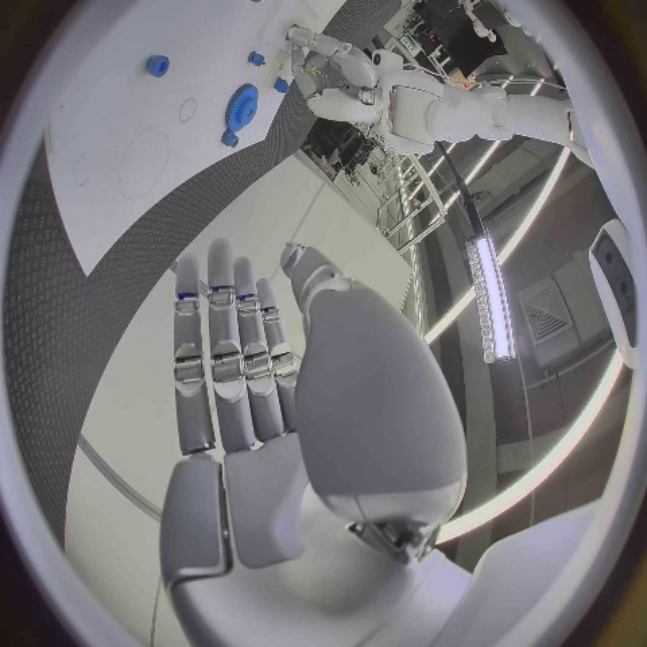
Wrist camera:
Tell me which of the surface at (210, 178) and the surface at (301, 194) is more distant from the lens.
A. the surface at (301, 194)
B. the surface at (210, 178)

A. the surface at (301, 194)

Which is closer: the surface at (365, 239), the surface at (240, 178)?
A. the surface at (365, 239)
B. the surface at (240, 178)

B. the surface at (240, 178)

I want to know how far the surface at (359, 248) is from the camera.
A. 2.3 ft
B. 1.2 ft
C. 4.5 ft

C. 4.5 ft

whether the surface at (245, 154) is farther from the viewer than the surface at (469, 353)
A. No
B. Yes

A. No

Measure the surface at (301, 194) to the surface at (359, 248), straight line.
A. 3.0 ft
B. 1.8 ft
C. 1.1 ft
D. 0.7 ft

B. 1.8 ft

